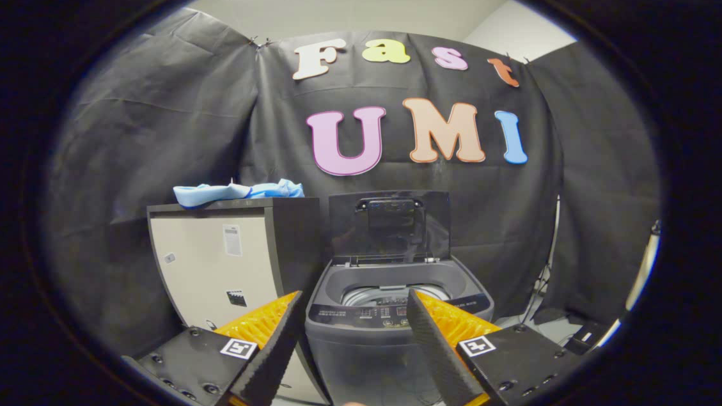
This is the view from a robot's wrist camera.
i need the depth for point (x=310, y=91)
It's roughly 0.776 m from the lens.

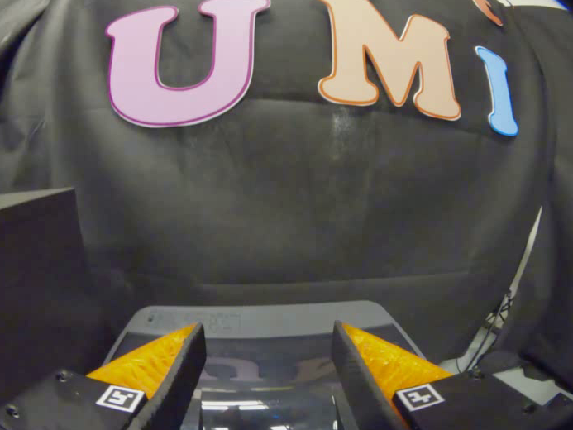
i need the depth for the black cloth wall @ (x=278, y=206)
It's roughly 0.457 m from the lens.

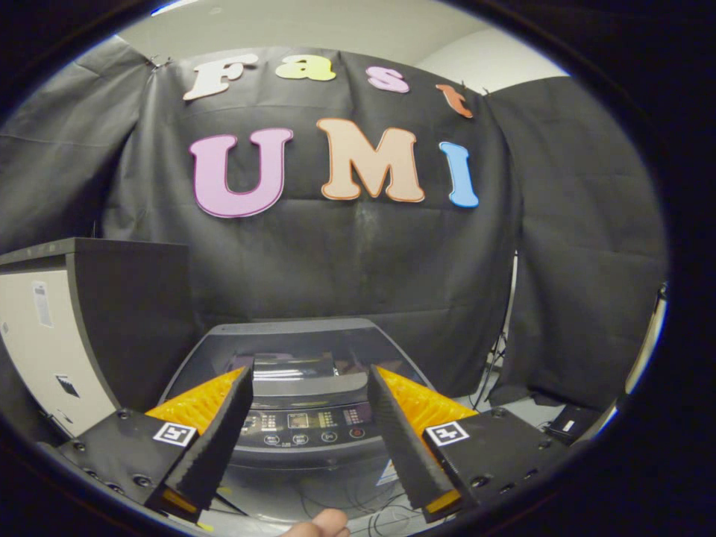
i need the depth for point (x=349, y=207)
It's roughly 0.531 m from the lens.

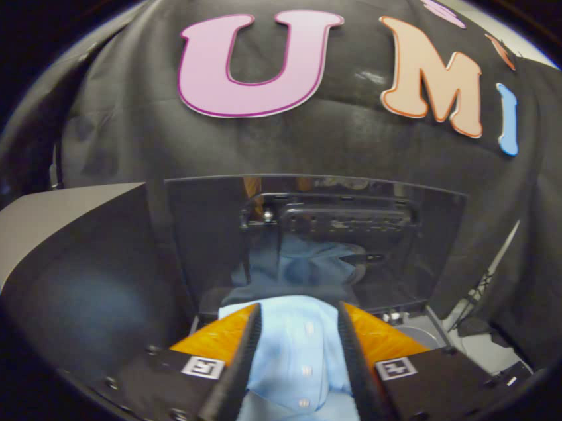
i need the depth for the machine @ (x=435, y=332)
It's roughly 0.207 m from the lens.

